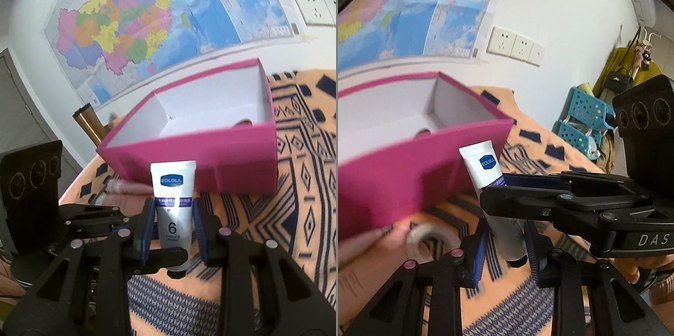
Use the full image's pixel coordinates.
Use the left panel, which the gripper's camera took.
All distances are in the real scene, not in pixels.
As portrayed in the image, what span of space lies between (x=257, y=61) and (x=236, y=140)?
0.235 metres

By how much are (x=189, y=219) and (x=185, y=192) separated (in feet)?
0.069

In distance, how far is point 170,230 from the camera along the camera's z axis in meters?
0.116

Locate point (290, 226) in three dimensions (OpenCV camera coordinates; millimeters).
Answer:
(129, 64, 123)

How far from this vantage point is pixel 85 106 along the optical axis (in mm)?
482

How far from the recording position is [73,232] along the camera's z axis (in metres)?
0.124

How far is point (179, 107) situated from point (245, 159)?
12.31 inches

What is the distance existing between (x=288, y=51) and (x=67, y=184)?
1.700 meters

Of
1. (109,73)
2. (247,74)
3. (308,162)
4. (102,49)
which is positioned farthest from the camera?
(109,73)

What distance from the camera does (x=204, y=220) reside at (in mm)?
88

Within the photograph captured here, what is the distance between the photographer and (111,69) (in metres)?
0.474

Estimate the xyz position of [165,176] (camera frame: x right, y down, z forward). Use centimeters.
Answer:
(-0.2, 0.7, 12.0)

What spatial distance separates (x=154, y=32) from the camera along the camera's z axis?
0.312 metres

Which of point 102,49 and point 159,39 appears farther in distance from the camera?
point 102,49

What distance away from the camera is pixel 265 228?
0.142 metres

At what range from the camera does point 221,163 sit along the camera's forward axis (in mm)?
159

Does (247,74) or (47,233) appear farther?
(247,74)

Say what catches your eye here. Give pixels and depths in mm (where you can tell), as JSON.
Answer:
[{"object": "orange patterned cloth", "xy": [321, 181]}, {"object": "white EOLGUL tube", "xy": [172, 175], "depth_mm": 118}, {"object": "pink box", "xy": [231, 155], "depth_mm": 145}, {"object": "blurred pink tube", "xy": [127, 186], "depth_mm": 272}, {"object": "gold cylinder", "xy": [92, 123], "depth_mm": 517}]
